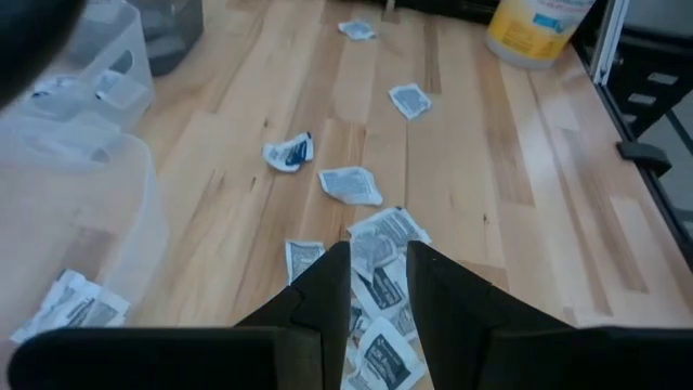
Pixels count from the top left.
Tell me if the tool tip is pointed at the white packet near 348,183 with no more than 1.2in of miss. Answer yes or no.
No

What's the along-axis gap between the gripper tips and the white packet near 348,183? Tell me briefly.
Close to 8.2in.

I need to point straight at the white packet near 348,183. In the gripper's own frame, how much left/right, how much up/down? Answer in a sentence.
It's 0.5in left and 1.6in down in the gripper's frame.

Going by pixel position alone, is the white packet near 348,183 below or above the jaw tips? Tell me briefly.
The white packet near 348,183 appears above the jaw tips in the photo.

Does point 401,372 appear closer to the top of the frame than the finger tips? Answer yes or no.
No.

